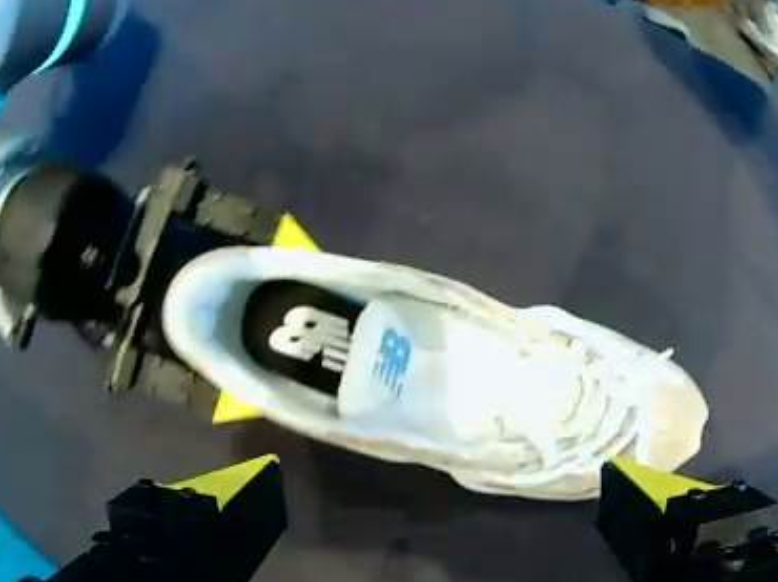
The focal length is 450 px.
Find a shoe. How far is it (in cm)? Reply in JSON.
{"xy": [371, 358], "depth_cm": 17.4}
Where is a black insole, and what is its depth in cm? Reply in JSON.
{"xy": [295, 322], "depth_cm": 23.3}
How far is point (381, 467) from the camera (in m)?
0.258
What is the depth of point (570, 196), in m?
0.295
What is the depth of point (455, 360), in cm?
18.0
